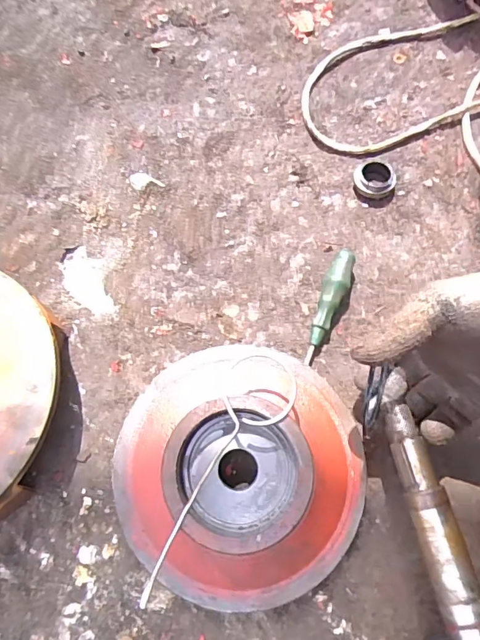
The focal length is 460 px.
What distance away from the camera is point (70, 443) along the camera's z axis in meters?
0.41

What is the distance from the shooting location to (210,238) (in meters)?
0.47

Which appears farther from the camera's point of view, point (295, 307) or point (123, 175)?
point (123, 175)

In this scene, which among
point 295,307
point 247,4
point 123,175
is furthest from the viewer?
point 247,4

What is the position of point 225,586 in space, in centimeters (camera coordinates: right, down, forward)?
(-1.1, 20.6, 35.6)

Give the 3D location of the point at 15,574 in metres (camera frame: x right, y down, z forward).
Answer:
(-0.182, 0.207, 0.373)

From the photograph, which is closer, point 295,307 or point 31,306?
point 31,306

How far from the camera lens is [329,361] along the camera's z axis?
43.2 cm

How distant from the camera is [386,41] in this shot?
550 mm

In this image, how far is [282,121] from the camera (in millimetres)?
522

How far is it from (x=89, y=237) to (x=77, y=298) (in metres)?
0.07

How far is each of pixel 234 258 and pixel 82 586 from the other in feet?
1.04

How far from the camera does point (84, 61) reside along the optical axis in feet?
1.80

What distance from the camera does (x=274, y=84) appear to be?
1.755ft

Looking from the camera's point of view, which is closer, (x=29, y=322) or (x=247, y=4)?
(x=29, y=322)

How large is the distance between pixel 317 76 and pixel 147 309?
342 mm

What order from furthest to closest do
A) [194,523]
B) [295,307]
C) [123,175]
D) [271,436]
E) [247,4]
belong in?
1. [247,4]
2. [123,175]
3. [295,307]
4. [271,436]
5. [194,523]

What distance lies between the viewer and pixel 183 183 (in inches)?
19.66

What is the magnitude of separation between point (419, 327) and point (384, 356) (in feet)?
0.10

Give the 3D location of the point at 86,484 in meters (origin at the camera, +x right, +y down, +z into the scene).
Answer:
(-0.131, 0.141, 0.395)

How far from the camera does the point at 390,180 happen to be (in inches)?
18.56

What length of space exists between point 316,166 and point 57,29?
366mm

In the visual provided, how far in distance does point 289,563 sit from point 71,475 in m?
0.20
